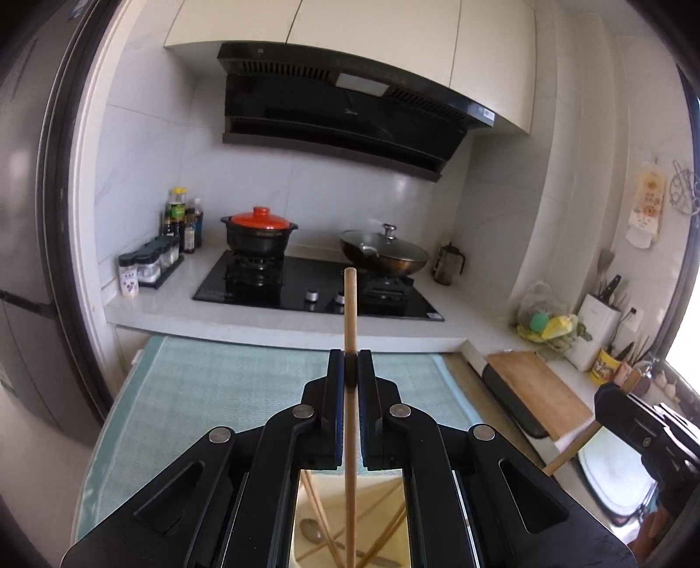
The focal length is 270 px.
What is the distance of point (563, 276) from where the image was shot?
78.0cm

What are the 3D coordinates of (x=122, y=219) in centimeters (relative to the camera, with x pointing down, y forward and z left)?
(-20.1, 54.7, 63.8)

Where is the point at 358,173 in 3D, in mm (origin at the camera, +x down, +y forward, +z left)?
(-491, 1069, -47)

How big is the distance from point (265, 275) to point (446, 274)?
810 millimetres

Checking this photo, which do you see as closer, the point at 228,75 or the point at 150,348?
the point at 150,348

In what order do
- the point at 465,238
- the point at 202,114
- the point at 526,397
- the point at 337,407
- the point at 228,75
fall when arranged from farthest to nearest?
the point at 465,238 > the point at 202,114 > the point at 228,75 > the point at 526,397 > the point at 337,407

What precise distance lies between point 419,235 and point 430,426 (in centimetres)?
124.5

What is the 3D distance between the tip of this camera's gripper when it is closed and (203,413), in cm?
43.5

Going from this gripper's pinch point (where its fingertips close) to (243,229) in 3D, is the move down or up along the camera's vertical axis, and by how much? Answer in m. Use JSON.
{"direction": "up", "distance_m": 0.214}

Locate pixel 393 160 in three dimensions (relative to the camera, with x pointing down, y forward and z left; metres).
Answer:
(-0.516, 0.978, -0.181)

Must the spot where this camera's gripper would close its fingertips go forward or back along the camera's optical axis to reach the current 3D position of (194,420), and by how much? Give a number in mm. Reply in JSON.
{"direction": "forward", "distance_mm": 260}

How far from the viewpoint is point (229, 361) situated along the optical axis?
0.556m

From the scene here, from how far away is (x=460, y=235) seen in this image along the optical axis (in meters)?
1.182

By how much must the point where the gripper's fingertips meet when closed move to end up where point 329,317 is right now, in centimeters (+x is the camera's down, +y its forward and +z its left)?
(4.0, 59.2, 5.0)

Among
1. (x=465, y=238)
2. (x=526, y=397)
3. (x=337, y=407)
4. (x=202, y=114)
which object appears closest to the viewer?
(x=337, y=407)

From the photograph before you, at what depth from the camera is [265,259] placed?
2.729 feet

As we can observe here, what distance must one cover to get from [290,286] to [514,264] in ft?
2.603

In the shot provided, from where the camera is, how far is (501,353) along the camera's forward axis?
671 mm

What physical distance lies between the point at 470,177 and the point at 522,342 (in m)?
0.792

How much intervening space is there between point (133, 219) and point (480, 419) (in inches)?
43.37

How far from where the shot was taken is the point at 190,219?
891mm

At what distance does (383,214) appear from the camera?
3.818 ft

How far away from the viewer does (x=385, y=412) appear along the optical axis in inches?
3.11

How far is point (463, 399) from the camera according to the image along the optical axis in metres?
0.596

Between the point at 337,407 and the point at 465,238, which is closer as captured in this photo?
the point at 337,407

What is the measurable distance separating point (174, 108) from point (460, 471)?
3.704ft

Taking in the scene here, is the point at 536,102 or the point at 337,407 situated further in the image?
the point at 536,102
